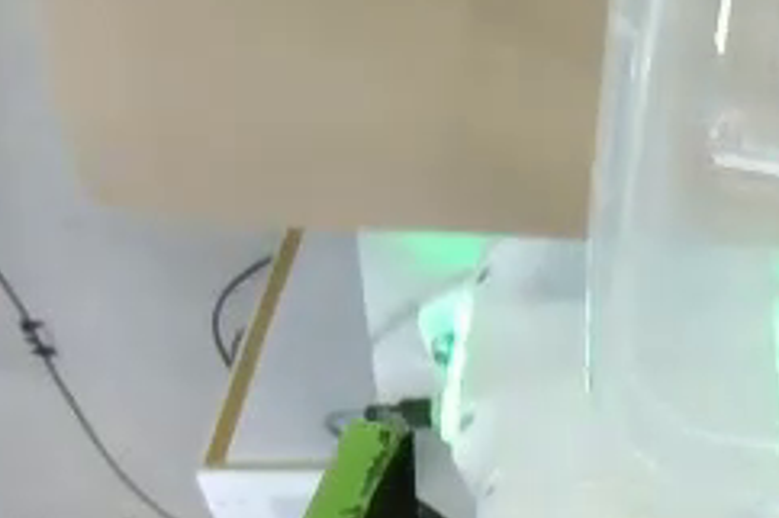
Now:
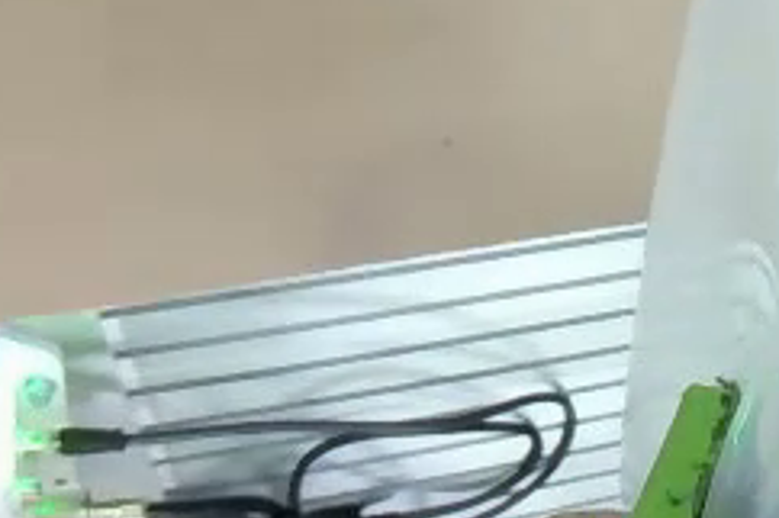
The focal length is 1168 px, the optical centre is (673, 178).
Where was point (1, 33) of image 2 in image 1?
out of view
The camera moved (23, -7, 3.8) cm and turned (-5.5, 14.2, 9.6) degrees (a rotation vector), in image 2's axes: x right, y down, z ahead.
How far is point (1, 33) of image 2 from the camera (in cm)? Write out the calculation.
Same point in image 1: out of view, so can't triangulate
Depth by eye ≈ 27.8 cm
